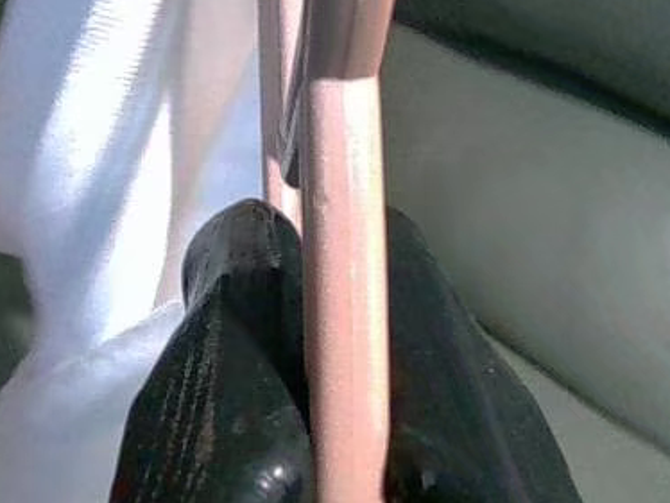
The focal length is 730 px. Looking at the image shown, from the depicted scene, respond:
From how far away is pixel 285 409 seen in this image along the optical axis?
0.060m

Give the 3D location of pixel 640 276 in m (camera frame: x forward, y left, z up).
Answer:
(0.650, -0.256, -0.019)

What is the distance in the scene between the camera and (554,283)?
671 mm

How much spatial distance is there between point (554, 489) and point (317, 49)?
0.128 ft

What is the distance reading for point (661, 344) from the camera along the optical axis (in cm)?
64.6

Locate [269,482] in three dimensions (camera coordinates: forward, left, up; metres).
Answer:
(0.056, 0.005, -0.017)

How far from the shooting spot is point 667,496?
62.3 centimetres

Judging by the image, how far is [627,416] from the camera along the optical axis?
0.665 meters

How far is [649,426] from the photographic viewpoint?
0.660 metres

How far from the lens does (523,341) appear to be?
2.266ft

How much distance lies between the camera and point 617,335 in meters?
0.655

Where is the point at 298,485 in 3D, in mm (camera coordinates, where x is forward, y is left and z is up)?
(58, 3, -18)

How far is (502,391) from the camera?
0.216 feet
